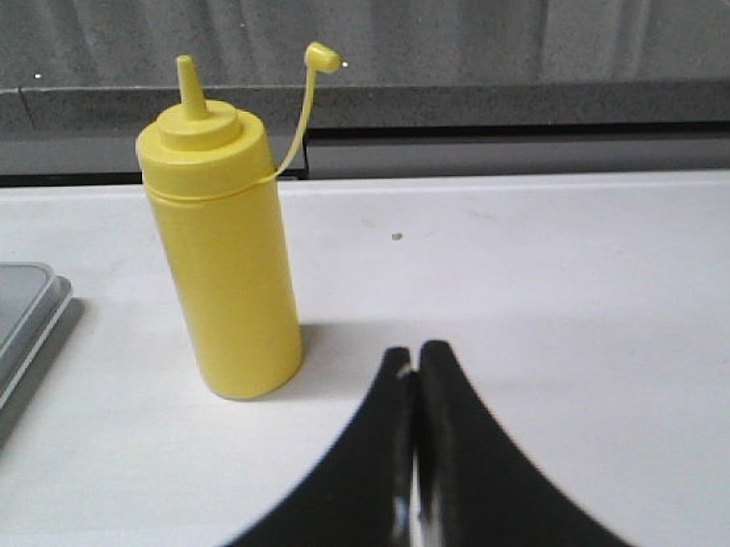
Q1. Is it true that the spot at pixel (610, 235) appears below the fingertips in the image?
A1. No.

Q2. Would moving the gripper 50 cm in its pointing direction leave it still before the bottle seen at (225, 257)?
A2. No.

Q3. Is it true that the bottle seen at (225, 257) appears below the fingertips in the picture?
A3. No.

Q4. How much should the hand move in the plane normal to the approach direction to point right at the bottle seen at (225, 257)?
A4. 10.0 cm to the left and 6.2 cm down.

